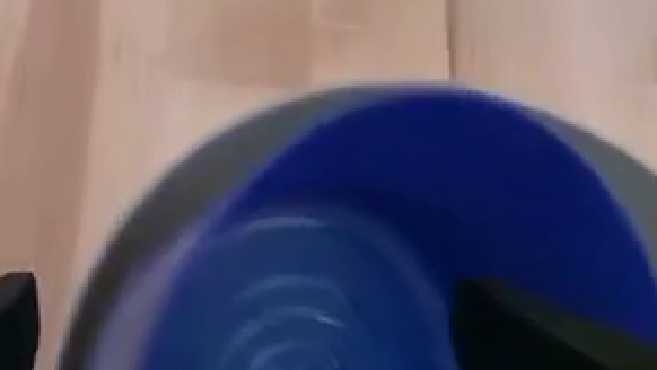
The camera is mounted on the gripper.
* **straight-line distance the surface at (547, 98) to the surface at (545, 95) (millimetres):** 1
* **distance from camera to the surface at (545, 95) (millimetres):** 253
* **depth at the surface at (211, 37) (millimetres):** 228
* **depth reading for the surface at (23, 222) (millimetres):** 189
* **which nearer the surface at (37, 267) or the surface at (547, 98):** surface at (37, 267)
* **distance from camera to the surface at (651, 75) (millimetres):** 268
